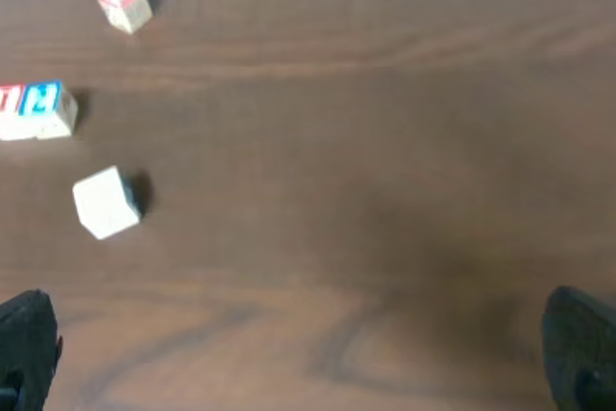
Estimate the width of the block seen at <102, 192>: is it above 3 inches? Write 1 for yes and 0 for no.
0
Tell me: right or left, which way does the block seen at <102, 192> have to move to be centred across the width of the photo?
Right
